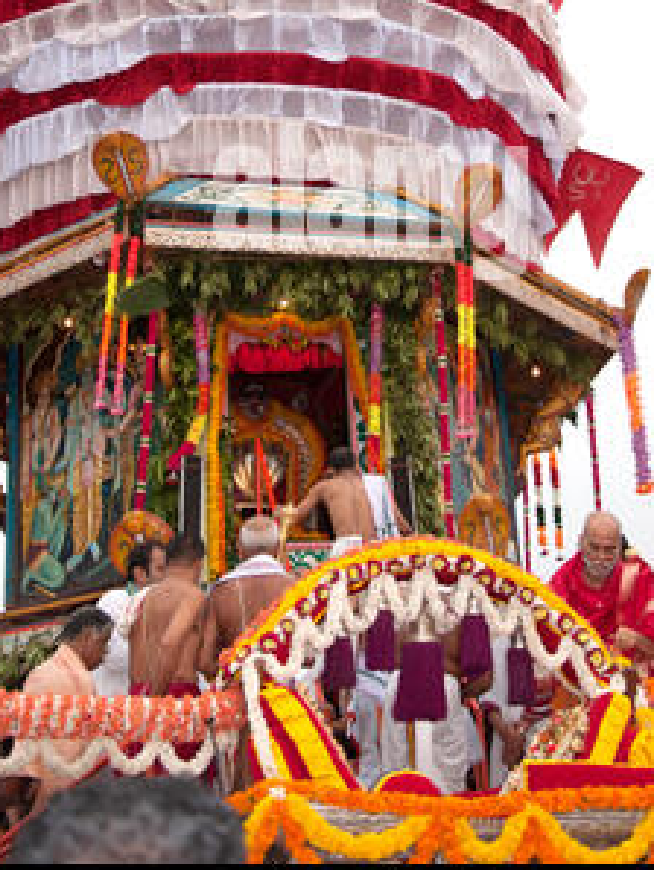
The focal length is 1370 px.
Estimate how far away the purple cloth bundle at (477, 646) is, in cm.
751.6
